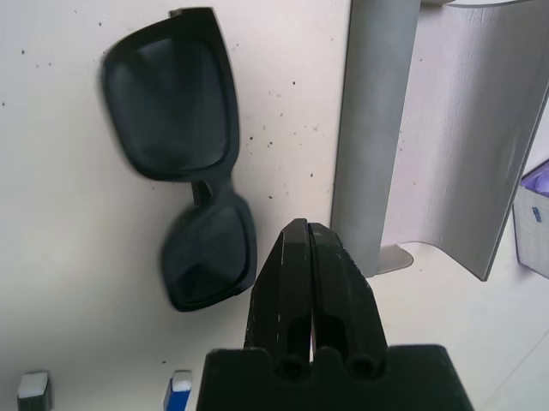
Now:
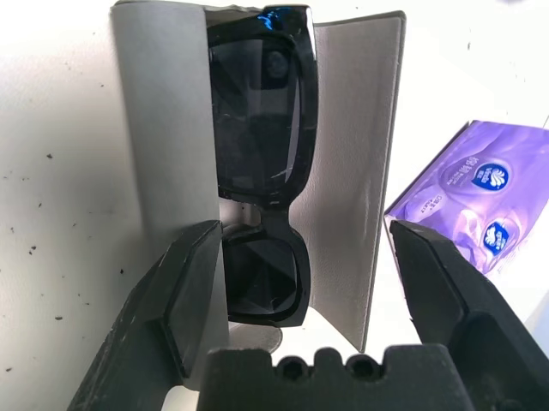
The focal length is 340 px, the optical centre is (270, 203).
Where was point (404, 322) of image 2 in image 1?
[515, 305]
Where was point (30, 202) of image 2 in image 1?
[277, 111]
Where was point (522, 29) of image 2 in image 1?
out of view
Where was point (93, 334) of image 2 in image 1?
[285, 217]
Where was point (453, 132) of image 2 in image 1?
out of view
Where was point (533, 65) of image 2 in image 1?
out of view
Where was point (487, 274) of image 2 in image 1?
out of view
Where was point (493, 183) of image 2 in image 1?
out of view
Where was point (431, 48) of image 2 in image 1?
out of view
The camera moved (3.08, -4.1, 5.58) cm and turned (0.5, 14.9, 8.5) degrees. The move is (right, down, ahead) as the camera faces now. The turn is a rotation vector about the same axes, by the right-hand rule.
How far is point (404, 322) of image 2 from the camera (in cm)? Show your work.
Same point in image 1: (515, 305)
Lens distortion: small
Without the rotation = (515, 305) rotated by (-0.5, -14.9, -8.5) degrees = (411, 268)
Shift in y = 268 - 322 = -54 px
Pixels from centre = 268 - 203 = 65 px
Depth = (focal length × move down - pixels from centre × move ahead) / shift = (340 × (-4.1) - 65 × 5.58) / (-54) = (-1394 - 362.7) / (-54) = -1756.7 / (-54) = 32.5 cm
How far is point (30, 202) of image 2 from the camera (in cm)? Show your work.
Same point in image 1: (277, 111)
Lens distortion: small
Without the rotation = (277, 111) rotated by (-0.5, -14.9, -8.5) degrees = (173, 118)
Shift in x = 173 - 30 = 143 px
Pixels from centre = 173 - 270 = -97 px
Depth = (focal length × move right - pixels from centre × move ahead) / shift = (340 × 3.08 - (-97) × 5.58) / 143 = (1047.2 - (-541.26)) / 143 = 1588.46 / 143 = 11.1 cm
